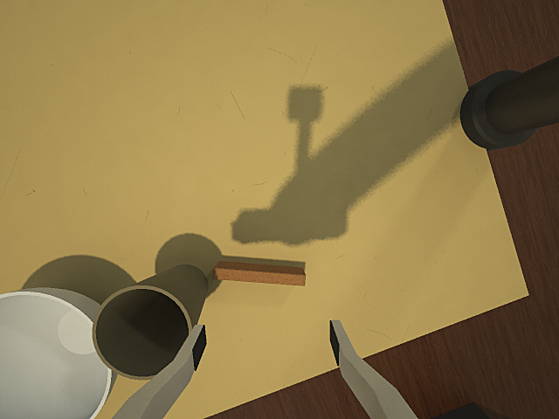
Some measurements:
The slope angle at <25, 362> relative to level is 49 deg.
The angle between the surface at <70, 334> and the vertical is 90 deg.
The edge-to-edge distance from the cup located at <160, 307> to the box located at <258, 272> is 0.5 inches.
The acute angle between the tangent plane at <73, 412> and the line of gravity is 25 deg.
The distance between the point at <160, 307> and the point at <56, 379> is 5.8 inches.
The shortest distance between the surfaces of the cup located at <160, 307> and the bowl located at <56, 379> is 0.9 inches.
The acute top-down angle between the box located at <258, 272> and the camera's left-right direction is 5 deg.
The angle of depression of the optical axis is 86 deg.
